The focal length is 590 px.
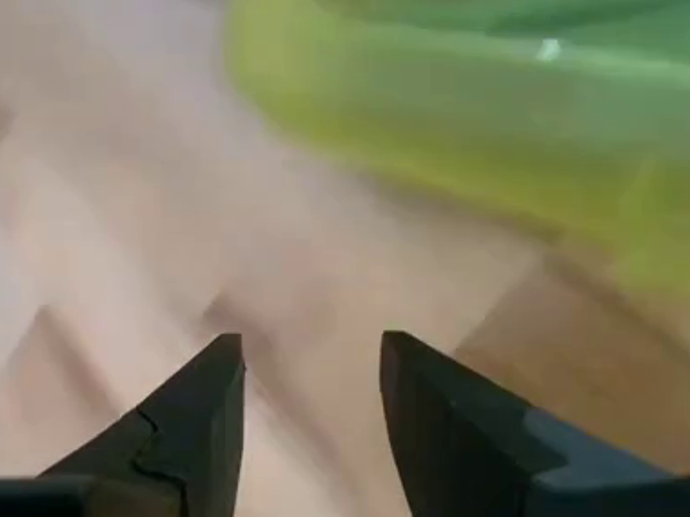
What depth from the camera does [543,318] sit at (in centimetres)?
14.9

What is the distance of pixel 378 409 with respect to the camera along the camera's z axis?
16.1cm

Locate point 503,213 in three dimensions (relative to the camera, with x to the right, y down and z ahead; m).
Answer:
(0.039, -0.011, 0.154)

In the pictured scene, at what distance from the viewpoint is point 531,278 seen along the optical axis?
150mm

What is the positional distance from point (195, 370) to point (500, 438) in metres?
0.042

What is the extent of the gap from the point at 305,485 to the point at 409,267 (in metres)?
0.068

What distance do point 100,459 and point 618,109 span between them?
134 millimetres

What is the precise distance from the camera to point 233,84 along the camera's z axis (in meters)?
0.186

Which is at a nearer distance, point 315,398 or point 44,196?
point 315,398

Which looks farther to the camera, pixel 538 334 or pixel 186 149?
pixel 186 149

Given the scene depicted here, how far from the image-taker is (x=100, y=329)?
198mm

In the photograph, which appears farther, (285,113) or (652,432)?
(285,113)

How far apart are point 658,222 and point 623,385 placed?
3.7 centimetres

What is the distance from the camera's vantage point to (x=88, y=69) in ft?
0.692

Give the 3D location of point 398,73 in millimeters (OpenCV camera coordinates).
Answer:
(14, -50, 161)

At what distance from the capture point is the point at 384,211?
165mm

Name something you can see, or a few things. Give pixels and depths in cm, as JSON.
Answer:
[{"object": "translucent yellow-green box", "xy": [543, 93], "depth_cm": 14.9}]

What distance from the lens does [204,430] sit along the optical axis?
0.067 m
